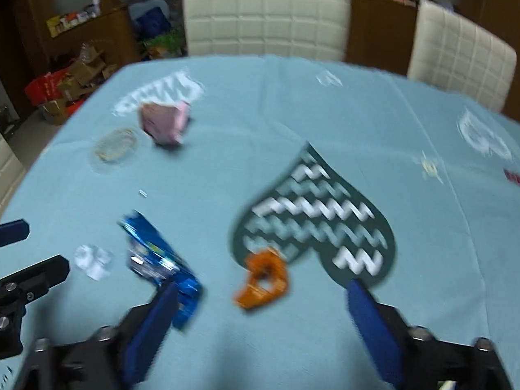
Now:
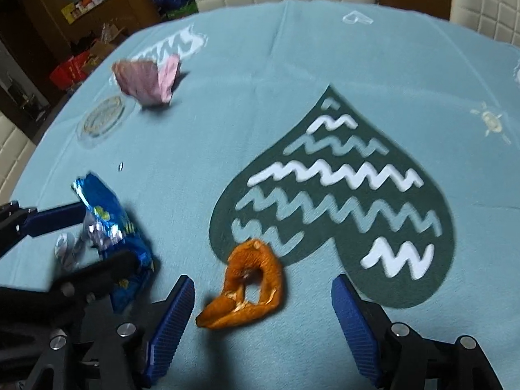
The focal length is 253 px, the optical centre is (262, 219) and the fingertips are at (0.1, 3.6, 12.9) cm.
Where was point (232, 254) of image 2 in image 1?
[253, 258]
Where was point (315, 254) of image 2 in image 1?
[304, 259]
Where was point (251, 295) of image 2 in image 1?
[265, 286]
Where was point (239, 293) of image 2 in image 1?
[257, 285]
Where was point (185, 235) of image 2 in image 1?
[209, 248]
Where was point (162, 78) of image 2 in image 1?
[175, 121]
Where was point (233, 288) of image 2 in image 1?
[253, 282]
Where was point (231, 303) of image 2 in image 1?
[253, 290]
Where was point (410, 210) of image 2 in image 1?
[365, 232]
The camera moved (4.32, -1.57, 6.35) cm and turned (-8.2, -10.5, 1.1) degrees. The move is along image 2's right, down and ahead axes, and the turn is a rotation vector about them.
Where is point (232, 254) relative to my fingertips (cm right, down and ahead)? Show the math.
Same point in image 1: (253, 258)
Lens distortion: small
Corrected for the turn = (253, 258) rotated by (8.2, 10.5, -1.1) degrees = (300, 221)
Parallax in x = 300 - 232 = 68 px
Pixels from centre = 300 - 262 = 38 px
Depth = (focal length * move right - pixels from centre * move ahead) / parallax = (253 * 4.32 - 38 * 6.35) / 68 = (1092.96 - 241.3) / 68 = 851.66 / 68 = 12.5 cm
Right of the camera = (x - centre x) * depth / focal length = (232 - 262) * 12.5 / 253 = -1.5 cm
Down from the camera = (y - centre y) * depth / focal length = (254 - 219) * 12.5 / 253 = 1.7 cm
From the fingertips = (right, down, depth) - fingertips = (-1.5, 1.7, 12.5) - (0.1, 3.6, 12.9) = (-1.6, -1.9, -0.4) cm
Between the fingers? no
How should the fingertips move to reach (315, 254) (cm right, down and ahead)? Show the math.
Same point in image 1: (304, 259)
Lens distortion: small
Corrected for the turn = (304, 259) rotated by (8.2, 10.5, -1.1) degrees = (353, 222)
Parallax in x = 353 - 315 = 38 px
Pixels from centre = 353 - 262 = 91 px
Depth = (focal length * move right - pixels from centre * move ahead) / parallax = (253 * 4.32 - 91 * 6.35) / 38 = (1092.96 - 577.85) / 38 = 515.11 / 38 = 13.6 cm
Right of the camera = (x - centre x) * depth / focal length = (315 - 262) * 13.6 / 253 = 2.8 cm
Down from the camera = (y - centre y) * depth / focal length = (254 - 219) * 13.6 / 253 = 1.9 cm
From the fingertips = (right, down, depth) - fingertips = (2.8, 1.9, 13.6) - (0.1, 3.6, 12.9) = (2.7, -1.7, 0.7) cm
Between the fingers? maybe
